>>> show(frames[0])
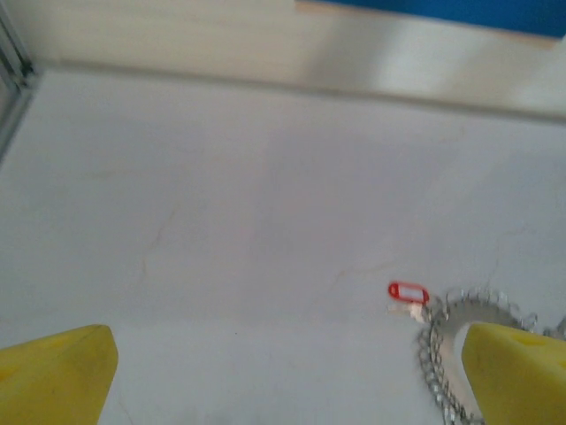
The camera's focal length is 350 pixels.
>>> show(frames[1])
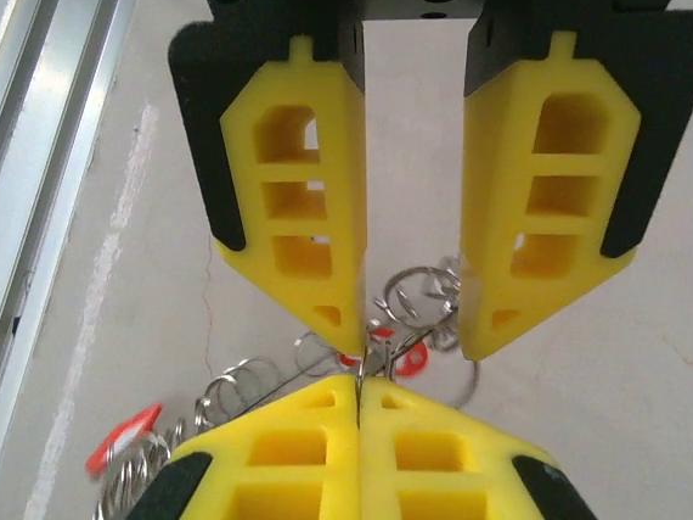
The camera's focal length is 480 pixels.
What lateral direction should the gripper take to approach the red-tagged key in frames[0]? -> right
